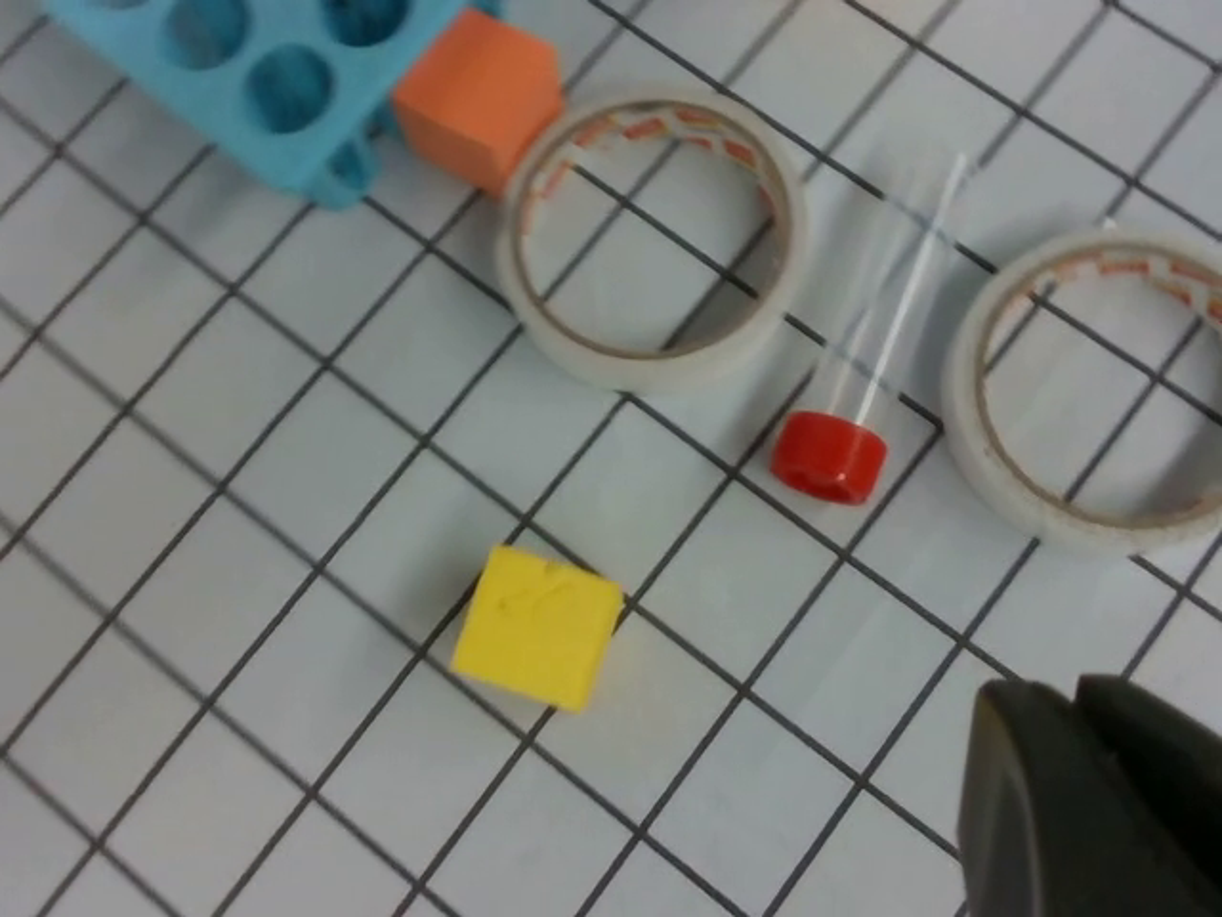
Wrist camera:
Planning a pinch grasp on the yellow cube located at [541, 619]: how wide is it? Answer in a sentence.
A grasp on the yellow cube located at [541, 619] requires a jaw opening of about 3.6 centimeters.
Estimate the camera's range to the test tube located at [829, 457]. Answer in a sentence.
The test tube located at [829, 457] has a depth from the camera of 30.4 centimeters.
How wide does the tape roll located at [652, 113] measure? Answer in a sentence.
Width-wise, the tape roll located at [652, 113] comes in at 9.2 centimeters.
For this image, determine the depth of the tape roll located at [652, 113]. Answer in a sentence.
The z-distance from the camera to the tape roll located at [652, 113] is 35.4 centimeters.
What is the depth value of the yellow cube located at [541, 619]? Answer in a sentence.
From the lens, the yellow cube located at [541, 619] is about 29.4 centimeters away.
